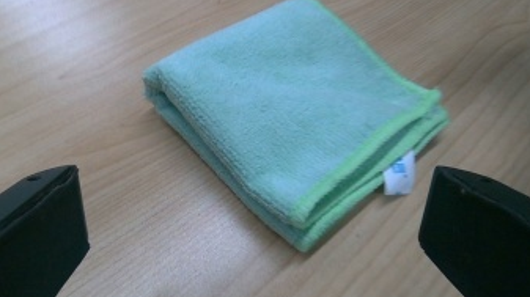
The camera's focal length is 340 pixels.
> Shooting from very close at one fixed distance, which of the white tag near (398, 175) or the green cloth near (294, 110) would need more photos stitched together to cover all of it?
the green cloth
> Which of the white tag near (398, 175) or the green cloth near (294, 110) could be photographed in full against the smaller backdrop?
the white tag
